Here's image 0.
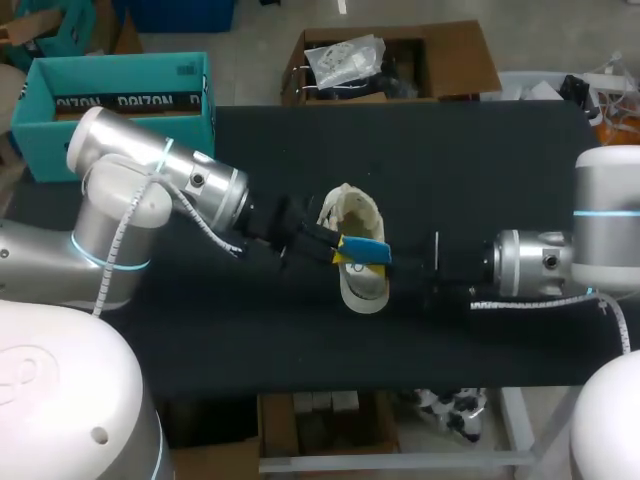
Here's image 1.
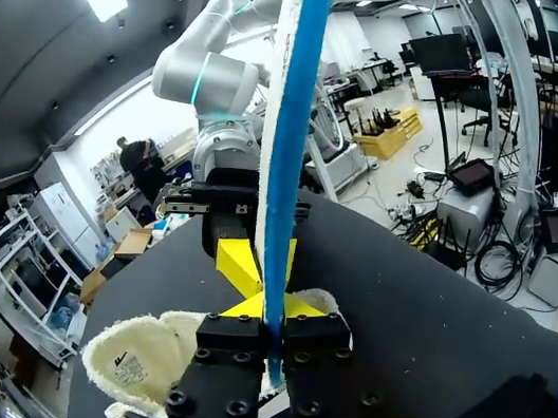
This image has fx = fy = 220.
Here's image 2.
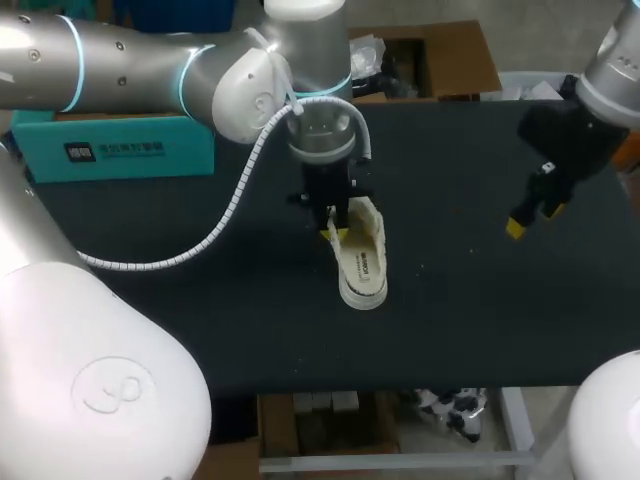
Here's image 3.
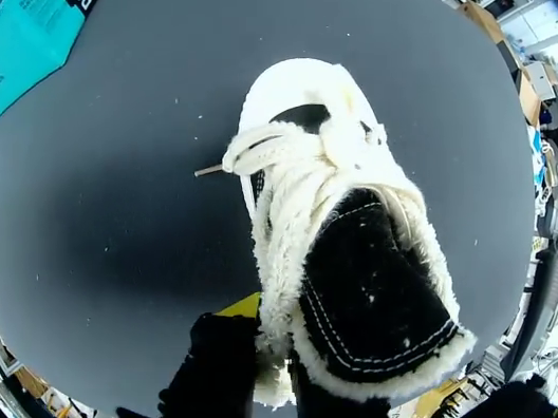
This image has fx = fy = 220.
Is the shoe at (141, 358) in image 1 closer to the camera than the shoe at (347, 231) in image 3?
no

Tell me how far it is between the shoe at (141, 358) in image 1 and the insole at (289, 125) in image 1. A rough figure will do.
18 cm

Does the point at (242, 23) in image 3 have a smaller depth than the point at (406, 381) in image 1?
no

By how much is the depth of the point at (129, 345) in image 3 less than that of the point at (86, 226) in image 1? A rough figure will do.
292 cm

